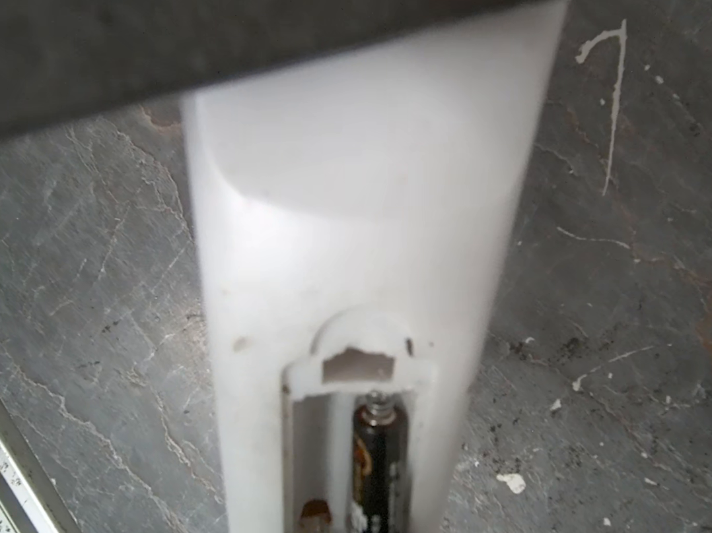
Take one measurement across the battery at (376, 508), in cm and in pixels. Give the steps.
True size ≈ 1.0 cm
Edges: (349, 508), (405, 510)
Size in the image = √((405 − 349)² + (510 − 508)²) = 56 px
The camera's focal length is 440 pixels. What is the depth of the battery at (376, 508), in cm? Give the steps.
Distance from the camera = focal length × true size ÷ size in the image = 440 × 1.0 ÷ 56 = 7.9 cm
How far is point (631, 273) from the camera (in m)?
0.20
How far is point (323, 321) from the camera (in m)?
0.07
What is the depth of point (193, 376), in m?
0.21
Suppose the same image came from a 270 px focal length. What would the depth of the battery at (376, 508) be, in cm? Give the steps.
Distance from the camera = focal length × true size ÷ size in the image = 270 × 1.0 ÷ 56 = 4.8 cm
